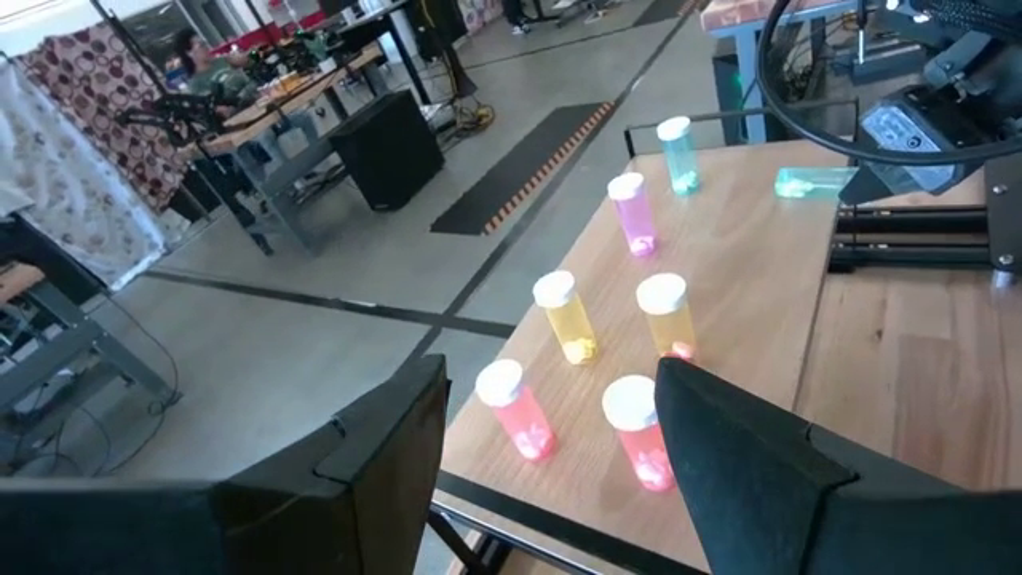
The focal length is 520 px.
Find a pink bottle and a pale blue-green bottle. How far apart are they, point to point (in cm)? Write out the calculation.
Pink bottle: at (505, 393), depth ~ 26.6 cm
Pale blue-green bottle: at (676, 128), depth ~ 42.4 cm
Difference in the image plane ~ 23.2 cm
Depth difference = 42.4 - 26.6 = 15.8 cm
Distance = sqrt(difference in the image plane**2 + depth difference**2) = sqrt(23.2**2 + 15.8**2) = 28.1 cm
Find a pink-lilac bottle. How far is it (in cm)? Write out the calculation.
Position in the image: (626, 189)
Opposite edges: (623, 175), (642, 256)
Apparent span = sqrt((642 - 623)**2 + (256 - 175)**2) = 83 px
Actual span ~ 6.5 cm
Distance = focal length * actual span / apparent span = 520 * 6.5 / 83 = 40.7 cm
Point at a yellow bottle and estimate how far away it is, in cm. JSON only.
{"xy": [554, 294], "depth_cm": 31.4}
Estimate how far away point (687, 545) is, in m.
0.233
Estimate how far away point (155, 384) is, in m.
2.563
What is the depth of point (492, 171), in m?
3.281
